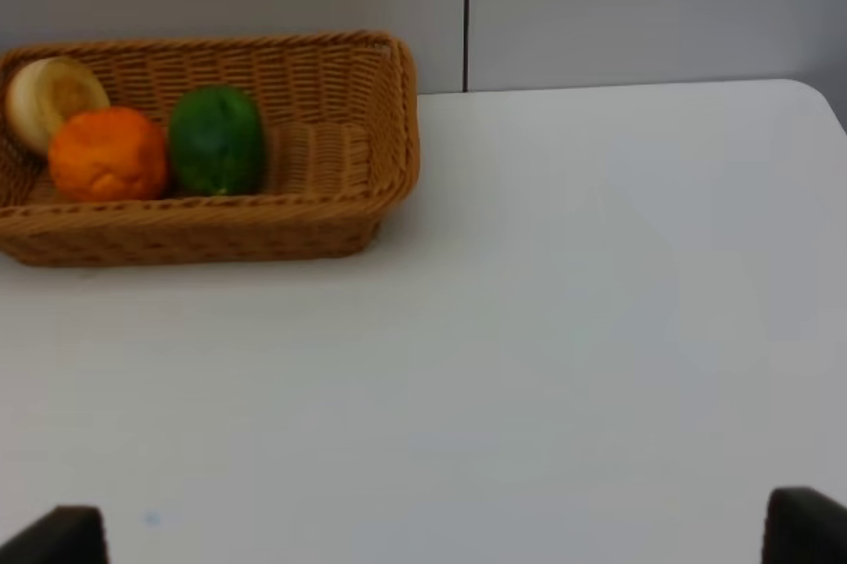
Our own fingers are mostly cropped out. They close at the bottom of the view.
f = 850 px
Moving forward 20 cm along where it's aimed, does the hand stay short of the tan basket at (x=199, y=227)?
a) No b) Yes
b
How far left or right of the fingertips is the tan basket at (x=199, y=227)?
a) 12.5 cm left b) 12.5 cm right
a
